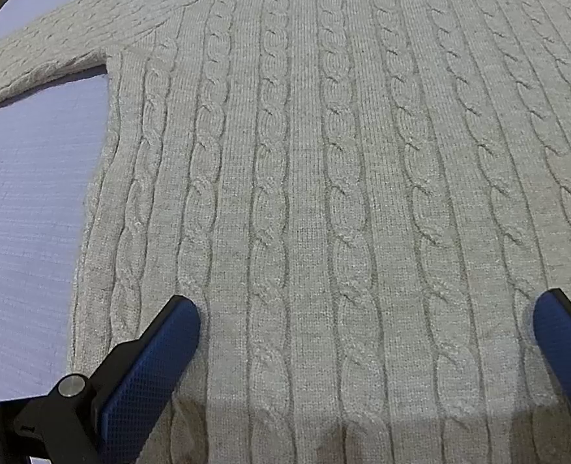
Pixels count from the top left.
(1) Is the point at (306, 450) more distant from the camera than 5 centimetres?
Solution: Yes
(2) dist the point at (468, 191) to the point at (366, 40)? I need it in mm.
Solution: Roughly 91 millimetres in a straight line.
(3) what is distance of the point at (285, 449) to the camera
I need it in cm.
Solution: It's 10.2 centimetres away.
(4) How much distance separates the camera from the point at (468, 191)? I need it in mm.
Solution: Around 125 millimetres.
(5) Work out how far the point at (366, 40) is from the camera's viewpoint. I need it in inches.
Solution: Somewhere near 6.7 inches.
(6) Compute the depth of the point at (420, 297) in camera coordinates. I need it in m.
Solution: It's 0.114 metres away.
